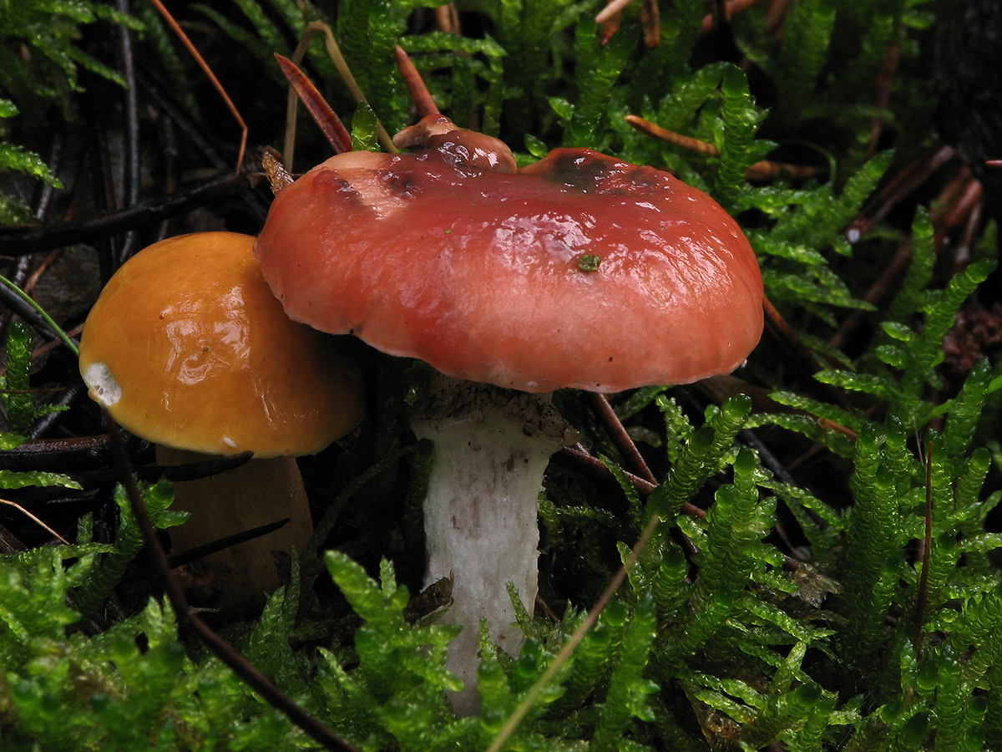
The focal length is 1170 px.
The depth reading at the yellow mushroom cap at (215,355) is 11.2 cm.
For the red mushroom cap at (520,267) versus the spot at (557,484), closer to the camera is the red mushroom cap at (520,267).
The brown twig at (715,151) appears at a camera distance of 15.3 cm.
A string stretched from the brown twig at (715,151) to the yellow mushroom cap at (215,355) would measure 7.4 cm.
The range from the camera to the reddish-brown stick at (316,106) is 14.0 cm.
